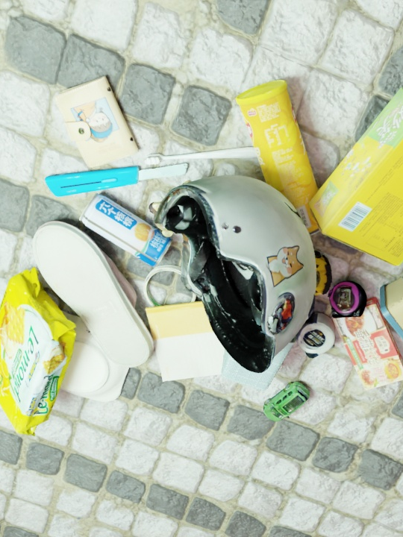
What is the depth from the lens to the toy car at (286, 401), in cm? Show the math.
Edges: (266, 417), (306, 384)
Actual size parallel to the image plane: about 8.8 cm
Apparent size = sqrt((306 - 266)^2 + (417 - 384)^2) = 52 px
Focal length: about 680 px
Distance from the camera = focal length * actual size / apparent size = 680 * 8.8 / 52 = 115.1 cm
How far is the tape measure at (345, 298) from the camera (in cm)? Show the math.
Edges: (328, 297), (367, 297)
Actual size parallel to the image plane: about 6.0 cm
Apparent size = 367 - 328 = 39 px
Distance from the camera = focal length * actual size / apparent size = 680 * 6.0 / 39 = 104.6 cm
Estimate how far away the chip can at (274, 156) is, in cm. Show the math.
Edges: (265, 82), (311, 232)
Actual size parallel to the image plane: about 21.9 cm
Apparent size = sqrt((311 - 265)^2 + (232 - 82)^2) = 157 px
Distance from the camera = focal length * actual size / apparent size = 680 * 21.9 / 157 = 94.9 cm
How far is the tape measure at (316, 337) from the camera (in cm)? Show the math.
Edges: (314, 312), (314, 357)
Actual size parallel to the image plane: about 7.3 cm
Apparent size = 357 - 312 = 45 px
Distance from the camera = focal length * actual size / apparent size = 680 * 7.3 / 45 = 110.3 cm
